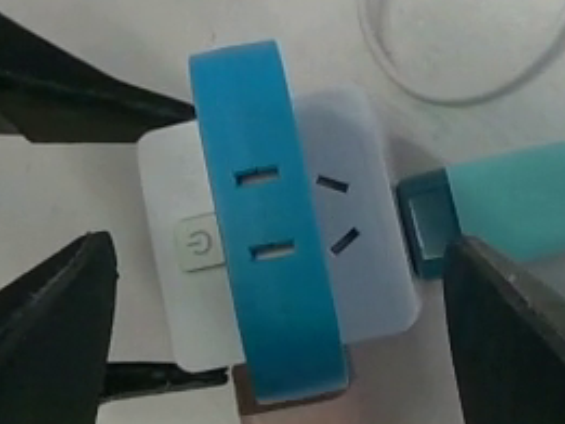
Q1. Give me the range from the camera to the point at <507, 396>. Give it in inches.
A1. 4.3 in

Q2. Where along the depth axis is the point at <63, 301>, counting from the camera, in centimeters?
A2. 11.7 cm

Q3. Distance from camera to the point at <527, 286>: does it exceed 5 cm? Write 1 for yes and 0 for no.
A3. 1

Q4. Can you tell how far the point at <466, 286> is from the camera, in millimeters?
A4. 131 mm

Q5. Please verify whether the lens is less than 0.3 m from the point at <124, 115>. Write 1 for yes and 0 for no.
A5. 1

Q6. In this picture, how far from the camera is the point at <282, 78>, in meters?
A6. 0.144 m

